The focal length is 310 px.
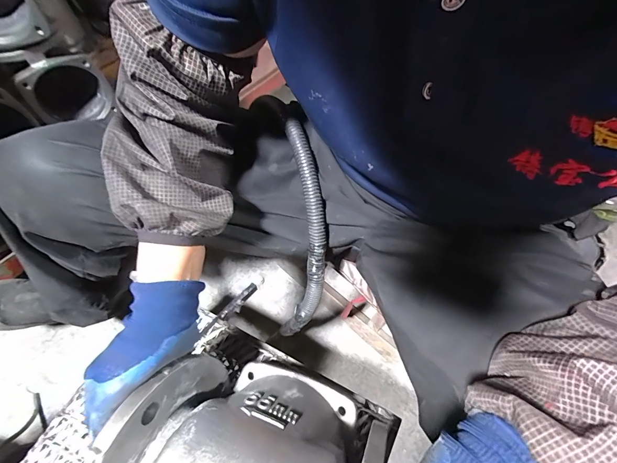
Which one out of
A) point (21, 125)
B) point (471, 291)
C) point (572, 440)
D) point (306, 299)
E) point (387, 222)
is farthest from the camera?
point (21, 125)

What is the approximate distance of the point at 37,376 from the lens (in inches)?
23.57

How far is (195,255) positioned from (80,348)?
20.62 inches

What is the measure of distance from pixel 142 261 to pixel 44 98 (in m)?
0.637

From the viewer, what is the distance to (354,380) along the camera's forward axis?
602 millimetres

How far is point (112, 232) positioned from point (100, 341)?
44.2 cm

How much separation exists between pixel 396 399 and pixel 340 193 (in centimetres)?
44.4

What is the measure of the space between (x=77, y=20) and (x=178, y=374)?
1044 millimetres

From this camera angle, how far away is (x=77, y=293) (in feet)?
1.457

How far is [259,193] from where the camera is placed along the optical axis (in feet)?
1.200

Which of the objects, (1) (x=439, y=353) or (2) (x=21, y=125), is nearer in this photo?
(1) (x=439, y=353)

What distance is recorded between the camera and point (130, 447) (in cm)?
24.1

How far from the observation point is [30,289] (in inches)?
22.00

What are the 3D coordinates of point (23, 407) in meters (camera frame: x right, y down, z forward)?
(-0.521, 0.322, 0.574)

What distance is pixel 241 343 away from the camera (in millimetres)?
446

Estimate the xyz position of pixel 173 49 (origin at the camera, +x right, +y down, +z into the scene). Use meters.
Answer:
(-0.099, -0.133, 0.230)

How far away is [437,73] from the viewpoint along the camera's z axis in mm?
181

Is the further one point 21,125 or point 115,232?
point 21,125

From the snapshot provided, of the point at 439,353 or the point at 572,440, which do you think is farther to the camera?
the point at 439,353

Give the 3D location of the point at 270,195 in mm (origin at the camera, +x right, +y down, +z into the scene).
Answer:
(-45, -43, 369)

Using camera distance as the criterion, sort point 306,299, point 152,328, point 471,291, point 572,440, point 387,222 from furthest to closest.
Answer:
point 306,299 > point 387,222 > point 471,291 > point 152,328 > point 572,440

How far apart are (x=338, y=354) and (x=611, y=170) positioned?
1.817 feet

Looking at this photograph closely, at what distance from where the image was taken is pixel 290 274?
69.9cm
